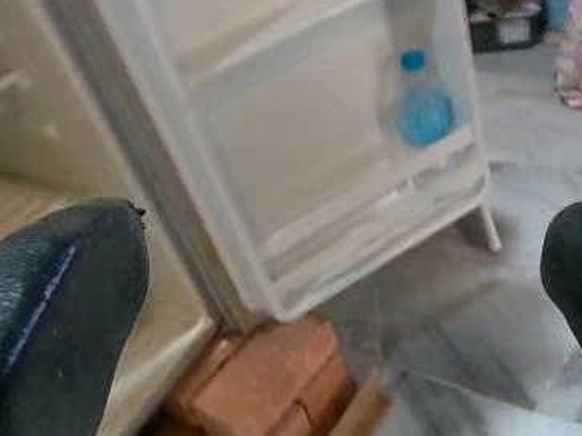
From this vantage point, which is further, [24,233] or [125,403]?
[125,403]

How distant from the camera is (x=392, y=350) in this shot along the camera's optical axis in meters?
1.081

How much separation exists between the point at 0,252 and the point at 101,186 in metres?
0.746

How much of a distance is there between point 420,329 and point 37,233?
3.489ft

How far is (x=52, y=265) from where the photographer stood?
2.82 inches

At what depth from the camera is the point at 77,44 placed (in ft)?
2.123

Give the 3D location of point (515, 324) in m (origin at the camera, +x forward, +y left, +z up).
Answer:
(1.049, -0.362, -0.172)

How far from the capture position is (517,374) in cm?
98.0

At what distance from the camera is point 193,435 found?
97.7cm

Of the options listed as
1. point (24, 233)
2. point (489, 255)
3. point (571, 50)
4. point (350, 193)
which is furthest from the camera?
point (571, 50)

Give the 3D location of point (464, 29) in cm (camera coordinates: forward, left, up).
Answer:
(77.3, -20.8, 22.6)

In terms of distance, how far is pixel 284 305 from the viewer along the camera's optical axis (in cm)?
80.3

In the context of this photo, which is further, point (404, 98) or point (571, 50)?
point (571, 50)

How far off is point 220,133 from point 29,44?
219mm

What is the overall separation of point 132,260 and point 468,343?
1.017 m

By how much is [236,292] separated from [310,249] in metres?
0.140

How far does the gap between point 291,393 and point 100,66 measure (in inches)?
19.14

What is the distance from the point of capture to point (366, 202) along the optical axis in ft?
2.634

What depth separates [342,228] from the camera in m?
0.803

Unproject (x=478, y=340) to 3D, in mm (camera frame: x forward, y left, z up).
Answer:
(1045, -300, -196)

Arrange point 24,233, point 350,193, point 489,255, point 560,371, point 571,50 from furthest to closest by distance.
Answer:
1. point 571,50
2. point 489,255
3. point 560,371
4. point 350,193
5. point 24,233

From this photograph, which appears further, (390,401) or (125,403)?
(390,401)

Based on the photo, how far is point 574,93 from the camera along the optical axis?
144.9cm
